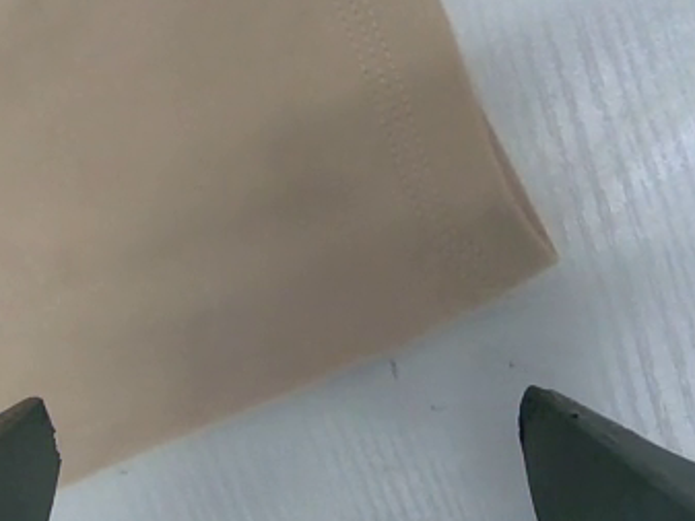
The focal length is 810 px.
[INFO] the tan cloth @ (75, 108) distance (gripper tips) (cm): 10.2
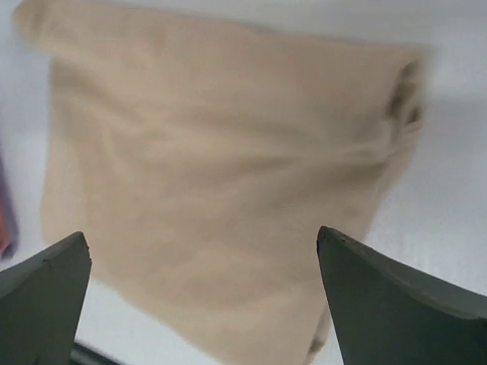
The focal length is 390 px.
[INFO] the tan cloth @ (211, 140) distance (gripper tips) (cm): 15.1
